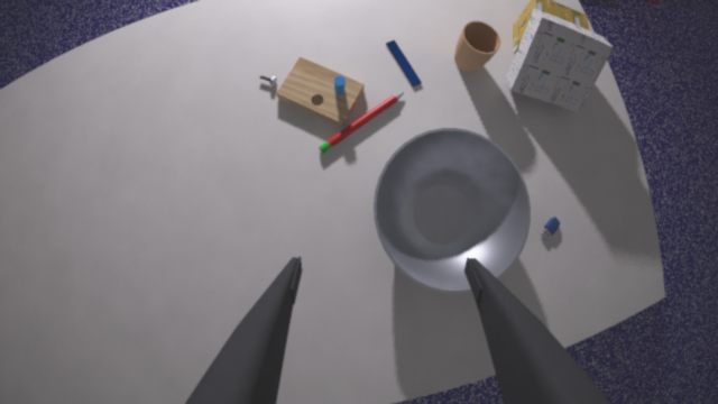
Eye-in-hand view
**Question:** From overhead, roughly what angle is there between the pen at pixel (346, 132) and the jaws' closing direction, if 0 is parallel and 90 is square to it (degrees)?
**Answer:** 38

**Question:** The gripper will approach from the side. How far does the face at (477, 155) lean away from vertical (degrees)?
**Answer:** 29

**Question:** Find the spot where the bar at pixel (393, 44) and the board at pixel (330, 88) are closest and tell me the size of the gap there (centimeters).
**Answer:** 6.1

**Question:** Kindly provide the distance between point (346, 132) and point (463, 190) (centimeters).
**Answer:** 16.3

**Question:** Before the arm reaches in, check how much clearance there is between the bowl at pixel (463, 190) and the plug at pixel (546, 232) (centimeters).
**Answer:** 6.9

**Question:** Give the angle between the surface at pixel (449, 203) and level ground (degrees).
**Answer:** 0

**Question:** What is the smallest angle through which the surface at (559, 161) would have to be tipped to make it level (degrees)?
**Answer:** 0

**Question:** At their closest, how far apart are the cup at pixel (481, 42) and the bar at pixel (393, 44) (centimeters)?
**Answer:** 6.1

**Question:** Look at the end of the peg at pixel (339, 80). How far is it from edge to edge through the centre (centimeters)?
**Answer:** 1.4

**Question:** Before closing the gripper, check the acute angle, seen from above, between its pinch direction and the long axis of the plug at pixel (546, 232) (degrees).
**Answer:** 43

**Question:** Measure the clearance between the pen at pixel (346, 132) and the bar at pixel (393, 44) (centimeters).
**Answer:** 1.8

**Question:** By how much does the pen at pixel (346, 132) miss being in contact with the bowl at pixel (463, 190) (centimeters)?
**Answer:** 7.4

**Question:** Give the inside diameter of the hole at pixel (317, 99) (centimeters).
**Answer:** 1.6

